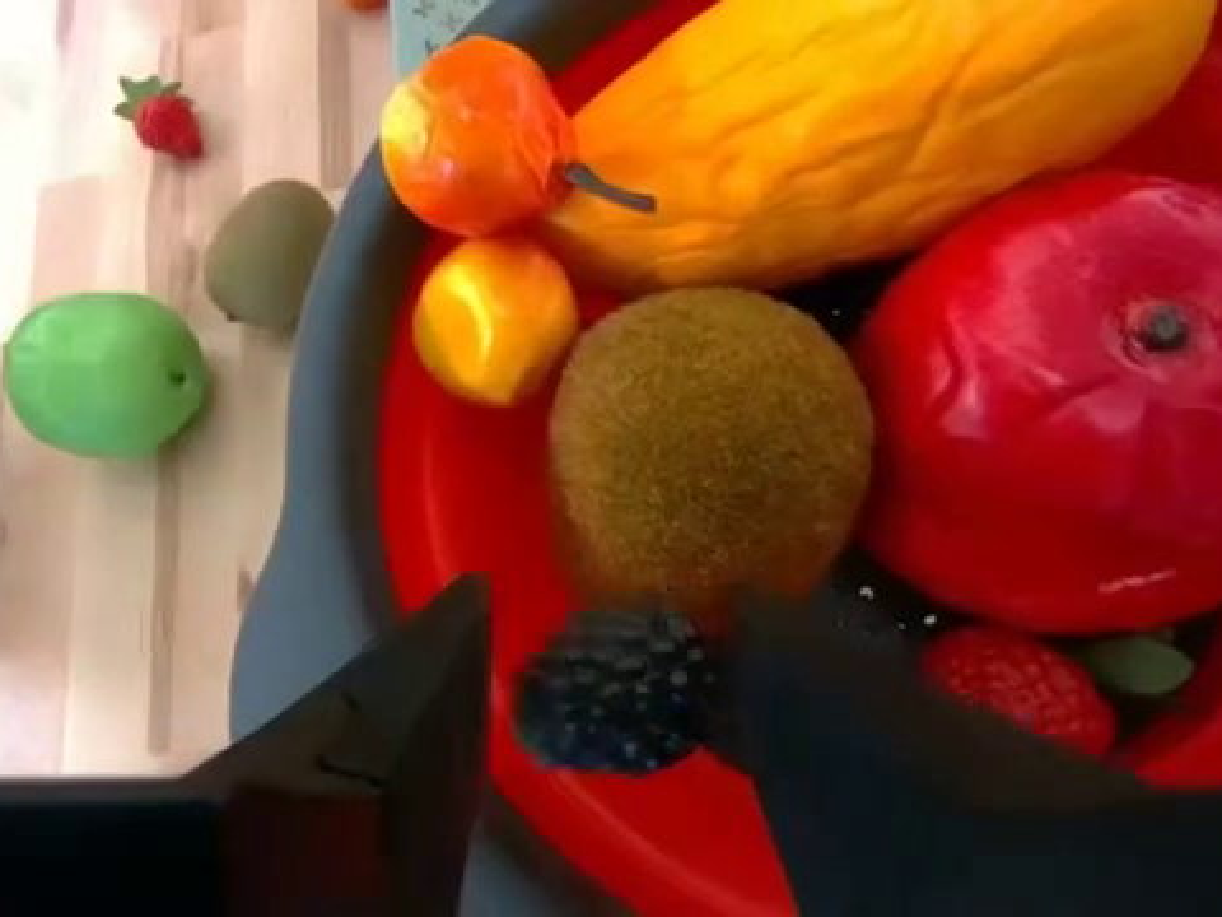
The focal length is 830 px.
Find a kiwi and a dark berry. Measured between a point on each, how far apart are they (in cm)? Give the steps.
Kiwi: at (709, 457), depth ~ 12.4 cm
Dark berry: at (614, 686), depth ~ 10.0 cm
Difference across the image ~ 3.3 cm
Depth difference = 12.4 - 10.0 = 2.4 cm
Total distance = sqrt(difference across the image**2 + depth difference**2) = sqrt(3.3**2 + 2.4**2) = 4.1 cm
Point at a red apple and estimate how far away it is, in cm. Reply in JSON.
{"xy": [1098, 385], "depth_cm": 11.6}
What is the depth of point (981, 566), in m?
0.129
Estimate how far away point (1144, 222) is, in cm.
12.0
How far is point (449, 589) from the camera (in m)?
0.100
